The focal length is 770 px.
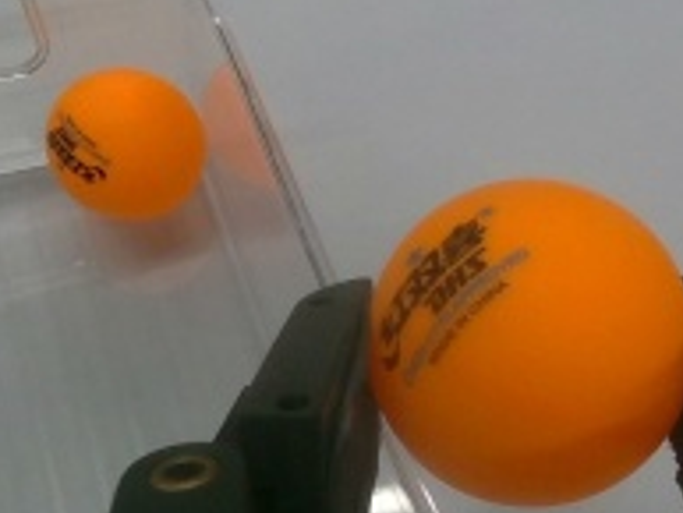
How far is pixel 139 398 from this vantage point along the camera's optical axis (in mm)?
210

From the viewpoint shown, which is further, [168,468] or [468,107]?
[468,107]

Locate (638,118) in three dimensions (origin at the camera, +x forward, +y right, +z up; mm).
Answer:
(276, 111, 51)

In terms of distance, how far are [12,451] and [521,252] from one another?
16.9 centimetres

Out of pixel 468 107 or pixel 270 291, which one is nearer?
pixel 270 291

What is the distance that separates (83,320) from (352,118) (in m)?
0.107

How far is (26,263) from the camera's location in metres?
0.227

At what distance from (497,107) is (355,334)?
19.7 centimetres

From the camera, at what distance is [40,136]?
25.0 centimetres

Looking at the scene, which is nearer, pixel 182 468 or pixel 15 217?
pixel 182 468

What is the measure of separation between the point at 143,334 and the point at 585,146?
160 millimetres

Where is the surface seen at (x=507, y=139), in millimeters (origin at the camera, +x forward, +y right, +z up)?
(265, 58, 41)

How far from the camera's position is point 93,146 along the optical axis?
0.199 m

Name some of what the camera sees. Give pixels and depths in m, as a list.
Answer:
- orange ball [532,341]: 0.069 m

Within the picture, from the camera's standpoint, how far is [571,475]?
78 mm

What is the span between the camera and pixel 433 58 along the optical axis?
28.1 cm

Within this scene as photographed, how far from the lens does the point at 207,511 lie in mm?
67

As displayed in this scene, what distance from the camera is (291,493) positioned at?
0.076 meters
